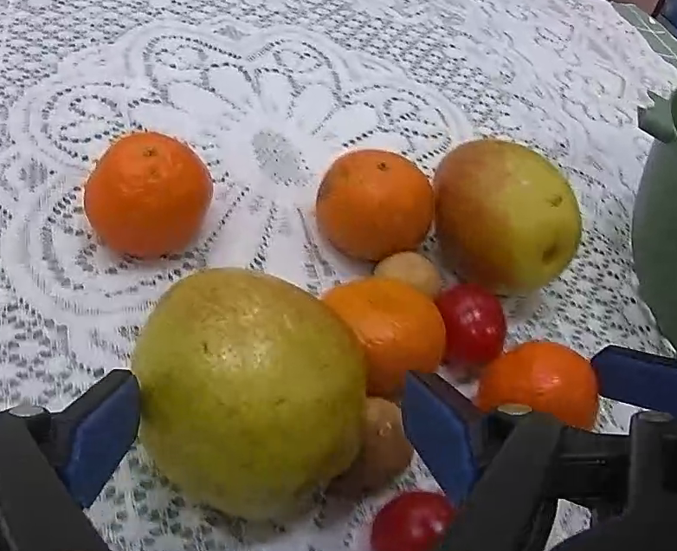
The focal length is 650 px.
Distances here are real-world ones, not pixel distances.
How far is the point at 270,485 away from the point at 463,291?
116mm

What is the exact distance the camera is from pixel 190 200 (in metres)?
0.225

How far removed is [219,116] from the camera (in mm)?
300

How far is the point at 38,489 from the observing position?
2.98 inches

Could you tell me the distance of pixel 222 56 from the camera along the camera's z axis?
0.335 m

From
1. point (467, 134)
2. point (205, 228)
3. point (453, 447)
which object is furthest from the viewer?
point (467, 134)

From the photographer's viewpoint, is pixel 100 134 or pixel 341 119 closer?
pixel 100 134

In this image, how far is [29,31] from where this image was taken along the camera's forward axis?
1.013 ft

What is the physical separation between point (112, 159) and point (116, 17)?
0.170 m

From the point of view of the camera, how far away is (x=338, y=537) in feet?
0.623

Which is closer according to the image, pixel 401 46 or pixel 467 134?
pixel 467 134

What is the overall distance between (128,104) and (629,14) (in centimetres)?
58.8

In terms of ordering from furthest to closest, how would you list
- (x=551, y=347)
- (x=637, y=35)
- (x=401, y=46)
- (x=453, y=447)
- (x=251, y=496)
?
(x=637, y=35), (x=401, y=46), (x=551, y=347), (x=251, y=496), (x=453, y=447)

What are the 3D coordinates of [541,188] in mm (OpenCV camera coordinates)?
(79, -33, 242)

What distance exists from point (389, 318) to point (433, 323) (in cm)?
1.7

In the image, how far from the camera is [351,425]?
167 mm

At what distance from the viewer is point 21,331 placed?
20.0 centimetres

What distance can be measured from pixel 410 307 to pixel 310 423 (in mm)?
68

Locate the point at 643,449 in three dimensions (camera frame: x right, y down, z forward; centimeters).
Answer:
(4.6, 2.6, 8.7)

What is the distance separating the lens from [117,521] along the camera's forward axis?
0.564ft

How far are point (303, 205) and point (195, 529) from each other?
0.147 m

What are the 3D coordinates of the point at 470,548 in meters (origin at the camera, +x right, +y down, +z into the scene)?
(0.016, 0.032, 0.069)

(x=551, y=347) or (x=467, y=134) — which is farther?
(x=467, y=134)
